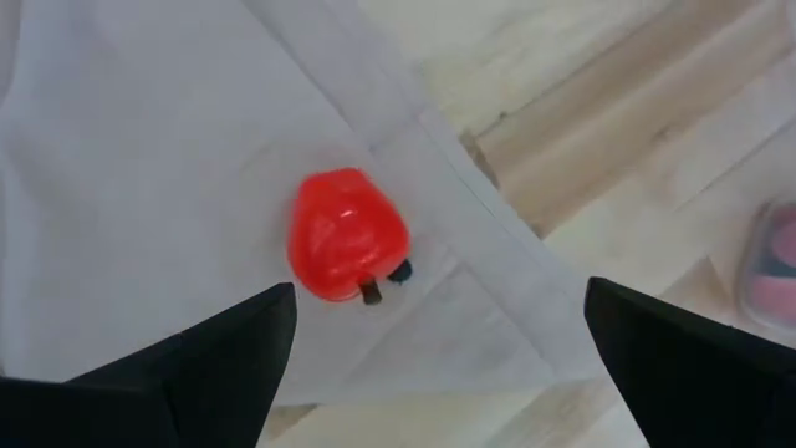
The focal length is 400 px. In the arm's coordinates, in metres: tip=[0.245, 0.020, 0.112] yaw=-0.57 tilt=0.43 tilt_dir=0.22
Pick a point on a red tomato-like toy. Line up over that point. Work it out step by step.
Red tomato-like toy: at (346, 253)
Where the gripper would land: (376, 265)
Offset right in the image ≈ -0.014 m
Offset up in the image ≈ 0.005 m
Image right, in the arm's axes = (cos(yaw), sin(yaw)) = (cos(-0.57), sin(-0.57)) = (0.842, -0.540)
Image up, in the arm's axes = (-sin(yaw), cos(yaw)) = (0.540, 0.842)
Move = offset right × image right + offset up × image up = -0.014 × (0.842, -0.540) + 0.005 × (0.540, 0.842) = (-0.009, 0.012) m
Goal = tip + move = (0.245, 0.020) + (-0.009, 0.012) = (0.236, 0.032) m
Distance to move = √((-0.009)² + 0.012²) = 0.015 m
Lined up before the move (within 0.02 m)? 0.015 < 0.02, so yes
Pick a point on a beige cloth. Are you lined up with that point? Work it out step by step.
Beige cloth: at (151, 187)
Where the gripper would land: (376, 265)
Offset right in the image ≈ -0.099 m
Offset up in the image ≈ 0.035 m
Image right, in the arm's axes = (cos(yaw), sin(yaw)) = (cos(-0.57), sin(-0.57)) = (0.842, -0.540)
Image up, in the arm's axes = (-sin(yaw), cos(yaw)) = (0.540, 0.842)
Move = offset right × image right + offset up × image up = -0.099 × (0.842, -0.540) + 0.035 × (0.540, 0.842) = (-0.064, 0.083) m
Goal = tip + move = (0.245, 0.020) + (-0.064, 0.083) = (0.181, 0.103) m
Distance to move = √((-0.064)² + 0.083²) = 0.105 m
Lined up (within 0.02 m)? 0.105 ≥ 0.02, so no
